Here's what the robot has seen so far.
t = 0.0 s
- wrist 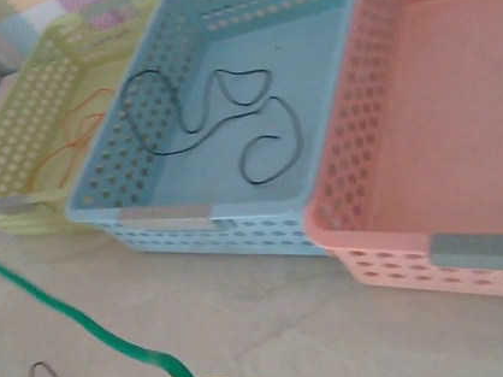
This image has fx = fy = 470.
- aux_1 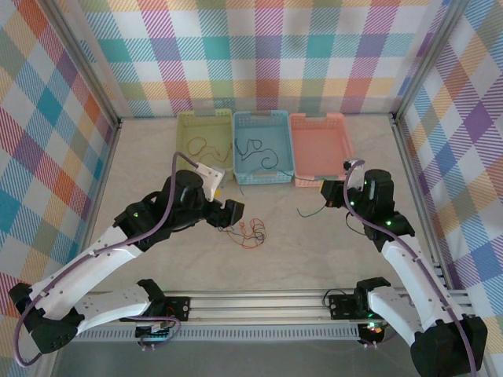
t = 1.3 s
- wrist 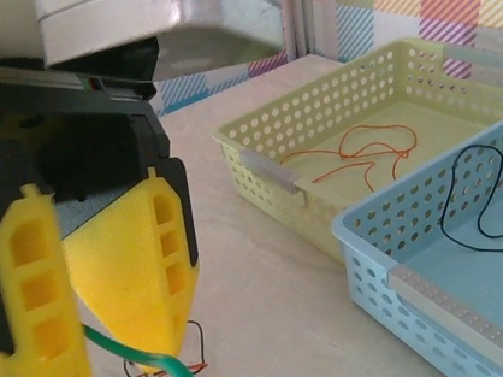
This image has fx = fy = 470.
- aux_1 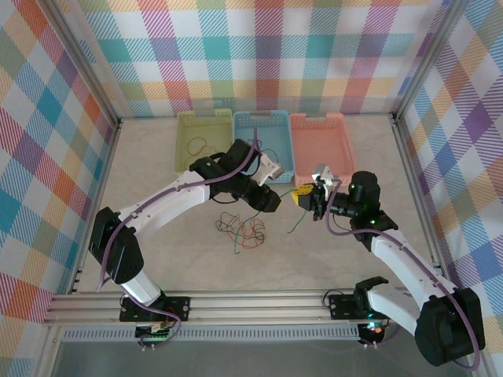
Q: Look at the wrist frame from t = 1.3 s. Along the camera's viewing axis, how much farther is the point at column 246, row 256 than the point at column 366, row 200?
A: The point at column 246, row 256 sits 96 mm further back.
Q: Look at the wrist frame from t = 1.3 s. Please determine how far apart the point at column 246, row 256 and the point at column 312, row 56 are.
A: Somewhere around 514 mm.
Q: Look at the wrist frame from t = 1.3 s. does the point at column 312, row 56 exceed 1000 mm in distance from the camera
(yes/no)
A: No.
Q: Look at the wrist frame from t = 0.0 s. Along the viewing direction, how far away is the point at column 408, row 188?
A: 341 mm from the camera.
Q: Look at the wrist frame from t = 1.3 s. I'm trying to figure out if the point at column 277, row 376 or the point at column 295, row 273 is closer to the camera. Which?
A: The point at column 277, row 376 is nearer.
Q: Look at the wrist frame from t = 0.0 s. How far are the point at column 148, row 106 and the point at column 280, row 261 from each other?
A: The distance is about 209 mm.
